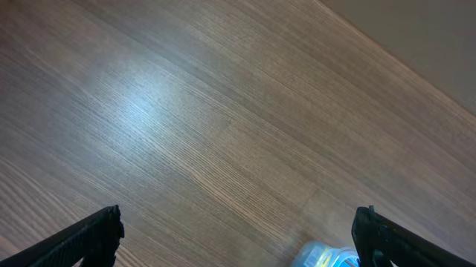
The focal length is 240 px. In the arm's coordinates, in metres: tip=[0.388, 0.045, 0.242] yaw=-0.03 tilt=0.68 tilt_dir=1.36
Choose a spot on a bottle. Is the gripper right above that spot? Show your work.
Bottle: at (317, 255)
Going straight down, the gripper lands at: (211, 195)
Offset right in the picture ≈ 0.155 m
Offset up in the picture ≈ -0.084 m
Picture right, in the arm's axes = (cos(yaw), sin(yaw)) = (cos(-0.03), sin(-0.03)) = (1.000, -0.030)
Picture up, in the arm's axes = (-sin(yaw), cos(yaw)) = (0.030, 1.000)
Move = offset right × picture right + offset up × picture up = 0.155 × (1.000, -0.030) + (-0.084) × (0.030, 1.000) = (0.152, -0.089) m
Target = tip + move = (0.388, 0.045) + (0.152, -0.089) = (0.540, -0.044) m
Distance to move = √(0.152² + (-0.089)²) = 0.176 m
Lined up (within 0.02 m)? 0.176 ≥ 0.02, so no
